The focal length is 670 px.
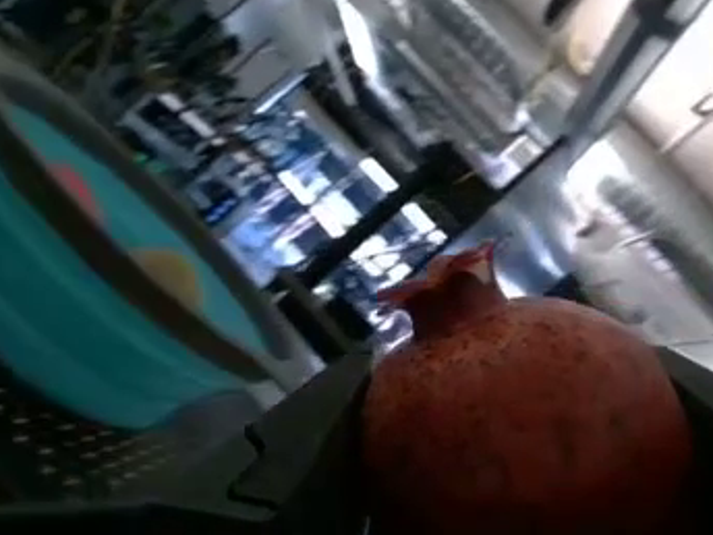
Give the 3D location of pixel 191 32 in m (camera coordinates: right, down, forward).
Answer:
(-1.117, -1.627, 4.783)

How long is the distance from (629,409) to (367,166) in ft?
16.031

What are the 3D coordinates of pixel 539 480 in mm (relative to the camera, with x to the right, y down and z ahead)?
(20, 23, 71)

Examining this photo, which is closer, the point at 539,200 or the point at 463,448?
the point at 463,448

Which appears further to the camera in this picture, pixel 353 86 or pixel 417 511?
pixel 353 86

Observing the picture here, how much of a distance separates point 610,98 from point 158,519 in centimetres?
296.9

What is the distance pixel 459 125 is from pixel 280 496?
15.142 ft

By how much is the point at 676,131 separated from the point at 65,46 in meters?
3.694

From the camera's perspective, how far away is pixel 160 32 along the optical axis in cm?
468.7

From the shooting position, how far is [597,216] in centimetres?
419.3

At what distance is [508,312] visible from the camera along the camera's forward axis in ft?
0.274

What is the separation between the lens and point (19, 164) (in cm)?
25.1

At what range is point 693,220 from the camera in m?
3.467

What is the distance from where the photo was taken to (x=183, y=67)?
4.895 m

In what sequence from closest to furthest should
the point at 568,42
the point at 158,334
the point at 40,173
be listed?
the point at 40,173
the point at 158,334
the point at 568,42

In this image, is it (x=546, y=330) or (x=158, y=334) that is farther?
(x=158, y=334)

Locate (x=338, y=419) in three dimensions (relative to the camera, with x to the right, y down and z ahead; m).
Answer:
(-0.002, 0.018, 0.080)

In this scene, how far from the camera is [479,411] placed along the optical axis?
2.94 inches

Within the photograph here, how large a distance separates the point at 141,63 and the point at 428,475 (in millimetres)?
5048

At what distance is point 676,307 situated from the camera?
13.609 ft

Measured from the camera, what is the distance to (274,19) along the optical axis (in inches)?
195.29

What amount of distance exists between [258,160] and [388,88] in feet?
3.604

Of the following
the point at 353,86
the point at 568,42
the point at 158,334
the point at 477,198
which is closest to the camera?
the point at 158,334
